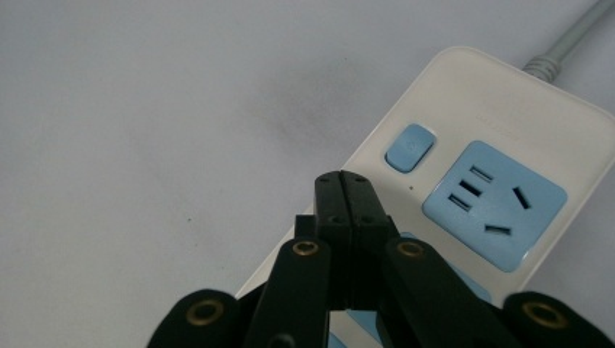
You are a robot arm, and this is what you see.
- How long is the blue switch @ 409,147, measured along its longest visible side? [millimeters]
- 19 mm
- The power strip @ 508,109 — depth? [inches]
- 4.4 in
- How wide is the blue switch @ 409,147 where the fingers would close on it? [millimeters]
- 12 mm
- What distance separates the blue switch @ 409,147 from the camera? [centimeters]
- 11.6 cm
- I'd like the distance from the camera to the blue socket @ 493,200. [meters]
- 0.105 m
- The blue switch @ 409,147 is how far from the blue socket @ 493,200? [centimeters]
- 3.3 cm
